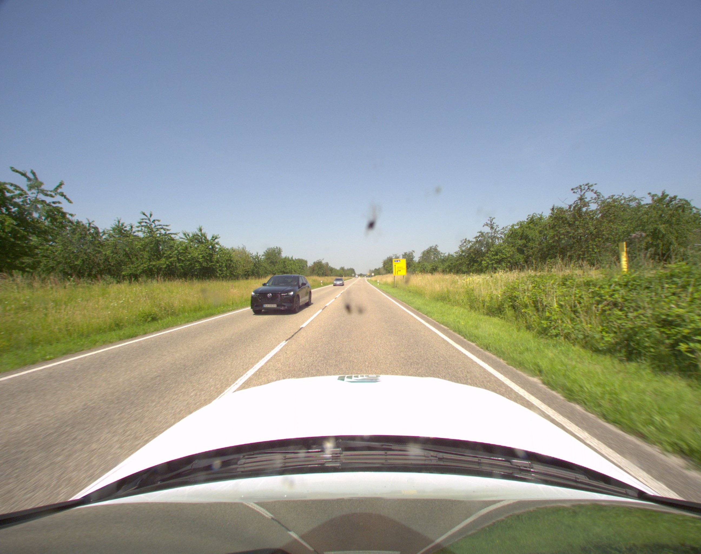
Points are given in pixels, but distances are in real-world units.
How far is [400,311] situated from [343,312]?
253 centimetres

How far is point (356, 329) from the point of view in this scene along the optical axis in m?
7.71

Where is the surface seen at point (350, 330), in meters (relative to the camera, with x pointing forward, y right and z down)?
(7.58, -0.14, 1.57)

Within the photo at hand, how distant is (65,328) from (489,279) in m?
15.6

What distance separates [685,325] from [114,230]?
45.9 metres

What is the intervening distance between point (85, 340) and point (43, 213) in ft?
51.2

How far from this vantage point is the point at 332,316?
33.5 ft

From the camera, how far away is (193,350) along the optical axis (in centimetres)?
571

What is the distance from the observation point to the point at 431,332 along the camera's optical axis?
7153 millimetres

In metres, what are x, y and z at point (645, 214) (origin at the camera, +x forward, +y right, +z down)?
(23.24, 25.69, -5.36)

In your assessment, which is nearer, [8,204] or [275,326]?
[275,326]

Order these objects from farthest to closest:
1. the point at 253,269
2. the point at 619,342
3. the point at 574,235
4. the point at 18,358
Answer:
the point at 253,269
the point at 574,235
the point at 18,358
the point at 619,342

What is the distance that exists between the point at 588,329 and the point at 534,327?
147cm

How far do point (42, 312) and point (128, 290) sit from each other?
14.2 feet

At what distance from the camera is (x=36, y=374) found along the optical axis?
14.2 ft

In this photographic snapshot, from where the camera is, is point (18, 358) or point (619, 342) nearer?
point (619, 342)

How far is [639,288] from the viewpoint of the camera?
5008 millimetres

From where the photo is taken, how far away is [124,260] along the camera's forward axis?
21186 millimetres

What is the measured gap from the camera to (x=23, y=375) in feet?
14.1

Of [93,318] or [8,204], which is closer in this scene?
[93,318]

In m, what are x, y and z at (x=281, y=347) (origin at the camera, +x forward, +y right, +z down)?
(5.84, -1.66, 1.58)

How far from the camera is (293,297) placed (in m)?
11.7

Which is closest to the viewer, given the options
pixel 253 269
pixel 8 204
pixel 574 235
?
pixel 8 204
